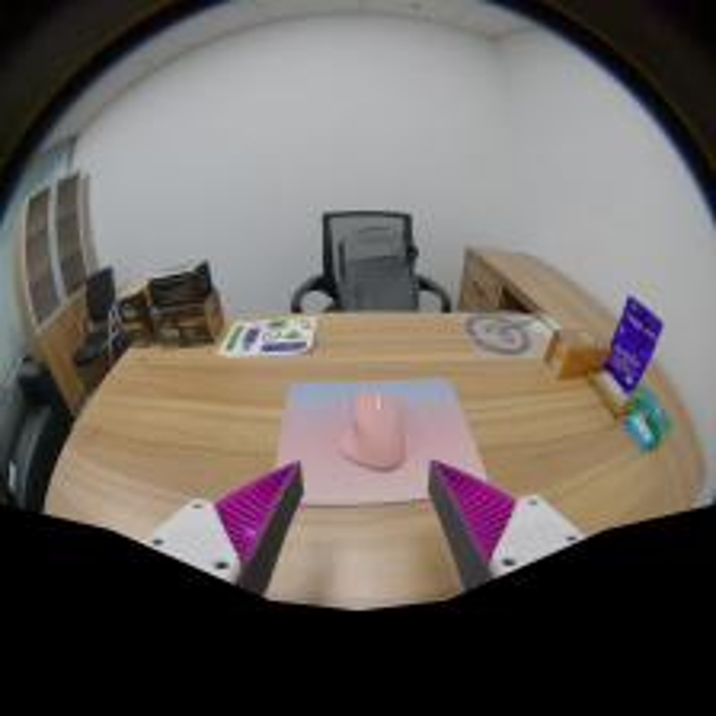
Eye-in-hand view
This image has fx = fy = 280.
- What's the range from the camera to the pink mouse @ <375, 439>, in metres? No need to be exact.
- 0.32 metres, roughly.
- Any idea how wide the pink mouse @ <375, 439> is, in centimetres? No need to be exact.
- Probably around 6 centimetres.
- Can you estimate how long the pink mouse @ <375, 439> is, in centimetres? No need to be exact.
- That's around 10 centimetres.
